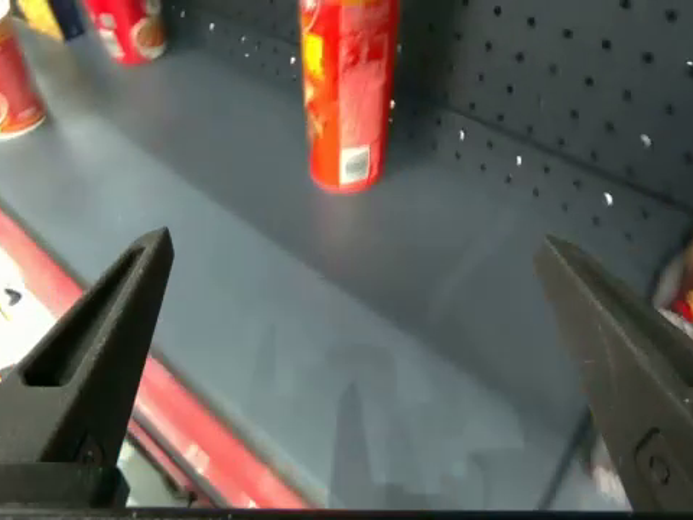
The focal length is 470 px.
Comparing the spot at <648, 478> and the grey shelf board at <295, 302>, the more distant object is the grey shelf board at <295, 302>.
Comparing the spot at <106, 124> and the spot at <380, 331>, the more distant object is the spot at <106, 124>.
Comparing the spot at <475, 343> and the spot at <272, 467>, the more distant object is the spot at <475, 343>.
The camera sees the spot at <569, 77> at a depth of 0.333 m.
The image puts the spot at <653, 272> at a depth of 0.371 m.
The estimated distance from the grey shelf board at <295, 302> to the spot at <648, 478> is 0.284 m.
